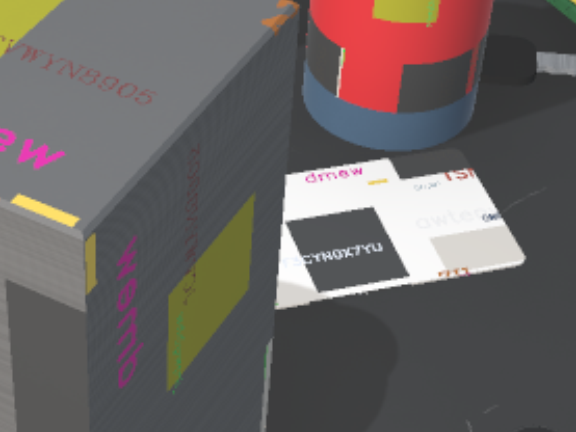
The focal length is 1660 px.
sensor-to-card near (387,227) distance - 49.1 cm
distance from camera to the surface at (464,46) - 50.1 cm
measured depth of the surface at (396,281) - 47.4 cm
